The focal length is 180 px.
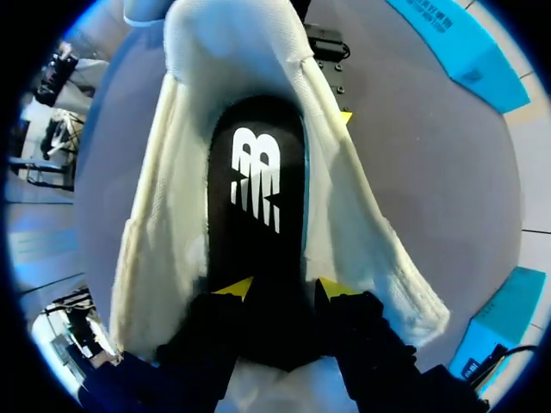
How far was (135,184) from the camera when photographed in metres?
0.136

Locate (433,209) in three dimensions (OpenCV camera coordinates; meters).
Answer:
(0.148, -0.002, 0.141)

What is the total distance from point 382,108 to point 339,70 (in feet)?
0.236

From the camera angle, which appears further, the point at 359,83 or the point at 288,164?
the point at 359,83

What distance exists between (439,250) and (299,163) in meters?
0.176

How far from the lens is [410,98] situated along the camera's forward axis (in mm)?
139

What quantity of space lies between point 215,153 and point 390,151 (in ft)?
0.472

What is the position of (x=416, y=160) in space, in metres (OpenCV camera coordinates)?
(0.126, -0.050, 0.140)

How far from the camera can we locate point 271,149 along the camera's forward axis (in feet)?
0.326

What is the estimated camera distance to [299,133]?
0.098 m

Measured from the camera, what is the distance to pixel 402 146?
0.140m

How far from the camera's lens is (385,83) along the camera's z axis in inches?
5.46

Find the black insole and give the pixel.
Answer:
(256, 184)

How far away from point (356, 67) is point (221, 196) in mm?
188

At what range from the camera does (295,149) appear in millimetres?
99

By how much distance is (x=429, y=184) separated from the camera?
0.140 metres

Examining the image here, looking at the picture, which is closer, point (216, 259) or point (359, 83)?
point (216, 259)
